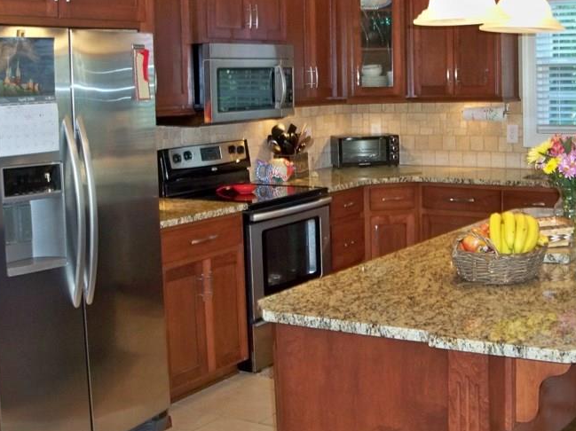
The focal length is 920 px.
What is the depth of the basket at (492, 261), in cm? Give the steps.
Edges: (451, 260), (542, 265)
Physical size ≈ 29.6 cm
Size in pixels = √((542 - 451)² + (265 - 260)²) = 91 px
Distance = focal length · physical size / size in pixels = 920 · 29.6 / 91 = 299.3 cm
